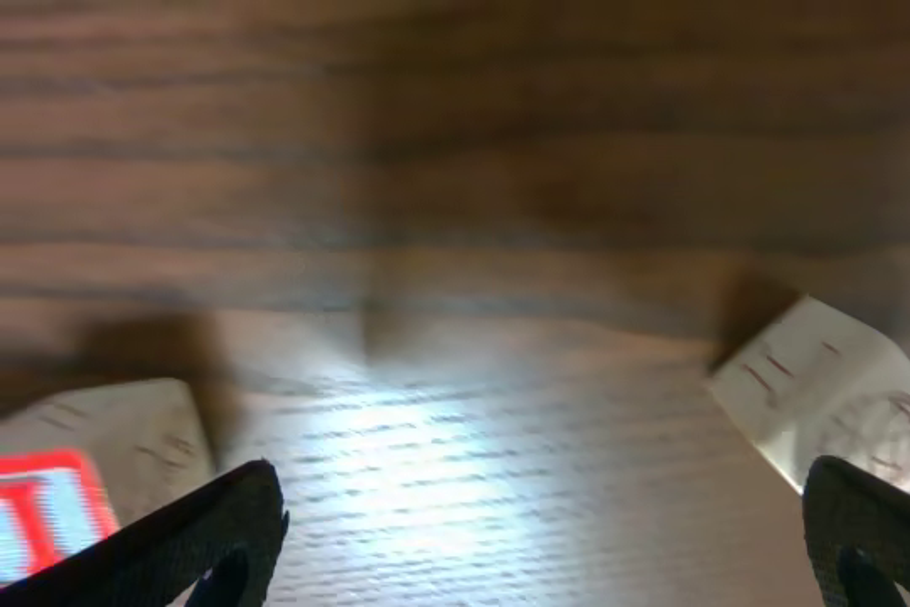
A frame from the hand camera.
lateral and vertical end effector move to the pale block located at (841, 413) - Right by 5.5 centimeters and up by 1.2 centimeters.
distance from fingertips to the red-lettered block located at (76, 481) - 8.5 centimeters.
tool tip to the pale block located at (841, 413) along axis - 0.9 centimeters.
